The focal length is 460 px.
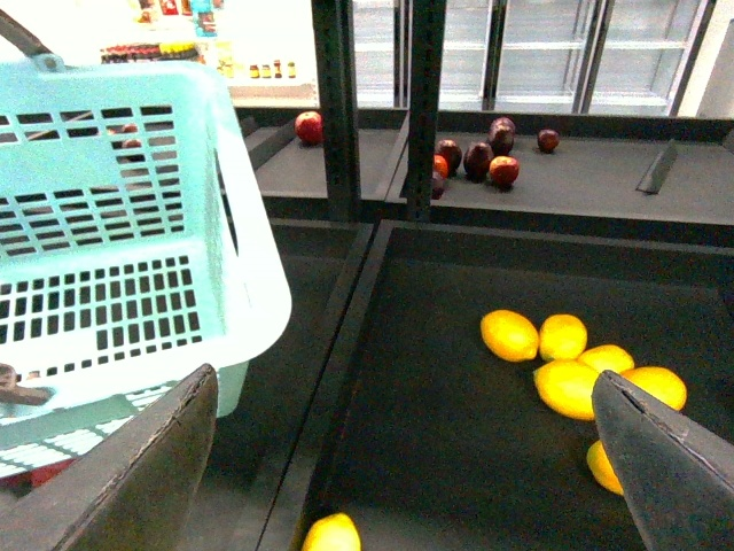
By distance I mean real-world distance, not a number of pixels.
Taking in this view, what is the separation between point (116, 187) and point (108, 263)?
8.7 centimetres

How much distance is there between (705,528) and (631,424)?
19 millimetres

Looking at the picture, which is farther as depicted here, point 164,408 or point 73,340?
point 73,340

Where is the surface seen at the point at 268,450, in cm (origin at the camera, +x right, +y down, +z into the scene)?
(-10.3, 17.7, 47.7)

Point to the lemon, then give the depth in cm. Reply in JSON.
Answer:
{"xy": [330, 534], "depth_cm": 42.5}

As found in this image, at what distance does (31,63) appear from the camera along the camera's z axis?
33.8cm

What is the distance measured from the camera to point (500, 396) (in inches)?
23.80

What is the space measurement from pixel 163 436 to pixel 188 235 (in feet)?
1.567

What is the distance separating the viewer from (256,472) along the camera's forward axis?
463 millimetres

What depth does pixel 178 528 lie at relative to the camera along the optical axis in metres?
0.083

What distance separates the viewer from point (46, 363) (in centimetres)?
40.7

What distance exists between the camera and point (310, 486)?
1.468ft

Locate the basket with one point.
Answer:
[247, 288]

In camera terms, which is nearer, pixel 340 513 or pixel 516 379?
pixel 340 513

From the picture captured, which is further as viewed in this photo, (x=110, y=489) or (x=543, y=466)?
(x=543, y=466)

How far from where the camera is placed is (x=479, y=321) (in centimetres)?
72.8

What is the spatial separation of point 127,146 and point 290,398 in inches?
12.28

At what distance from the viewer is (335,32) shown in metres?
0.731

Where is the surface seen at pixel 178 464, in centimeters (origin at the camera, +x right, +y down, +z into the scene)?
(-3.4, 3.3, 8.2)
